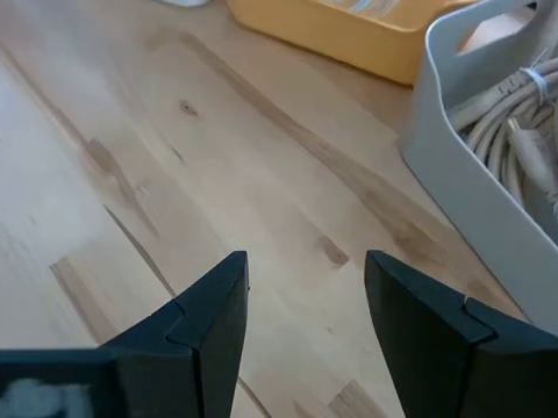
Prompt: Camera-to-point at (x=100, y=79) range in cm? No need to be exact.
Response: 28 cm

Prompt: Camera-to-point at (x=74, y=99) range in cm? No need to be exact.
Response: 27 cm

Prompt: Camera-to-point at (x=314, y=76) range in cm? No need to be exact.
Response: 28 cm

Prompt: Camera-to-point at (x=393, y=139) range in cm? No need to be exact.
Response: 25 cm

Prompt: Camera-to-point at (x=471, y=281) range in cm? No need to be exact.
Response: 21 cm

Prompt: Camera-to-point at (x=163, y=300) range in cm? No need to be exact.
Response: 20 cm

Prompt: Depth estimate for the point at (x=183, y=322), please. (in cm) No need to be exact.
Response: 7 cm

